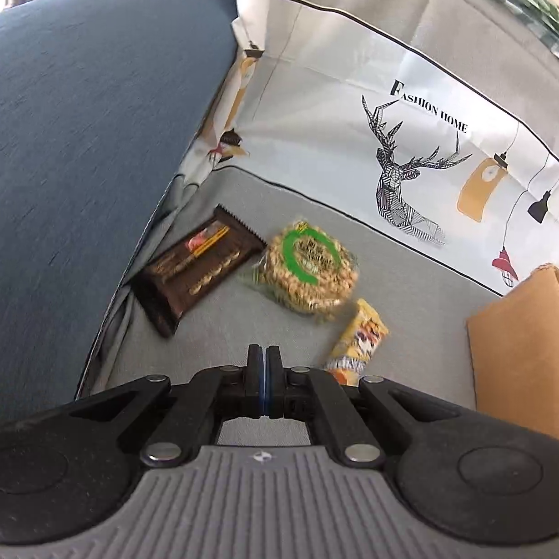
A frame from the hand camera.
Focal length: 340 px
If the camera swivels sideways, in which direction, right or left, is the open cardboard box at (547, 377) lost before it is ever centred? Left
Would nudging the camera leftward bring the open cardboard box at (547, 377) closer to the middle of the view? No
